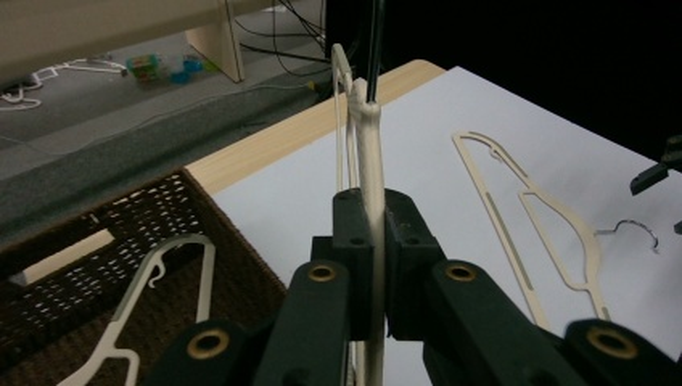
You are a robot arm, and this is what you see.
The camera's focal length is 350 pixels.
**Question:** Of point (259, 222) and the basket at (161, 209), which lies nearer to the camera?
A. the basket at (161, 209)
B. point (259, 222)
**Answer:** A

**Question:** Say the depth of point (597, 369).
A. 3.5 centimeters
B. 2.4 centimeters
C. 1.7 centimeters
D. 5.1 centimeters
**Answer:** D

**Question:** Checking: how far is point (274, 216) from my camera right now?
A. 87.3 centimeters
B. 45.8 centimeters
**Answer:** B

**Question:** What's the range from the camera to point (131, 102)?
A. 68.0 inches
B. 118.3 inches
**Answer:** A

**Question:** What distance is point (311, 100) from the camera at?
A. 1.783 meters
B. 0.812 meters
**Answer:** A

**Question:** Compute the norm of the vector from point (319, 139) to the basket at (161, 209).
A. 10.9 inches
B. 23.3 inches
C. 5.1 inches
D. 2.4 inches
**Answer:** A

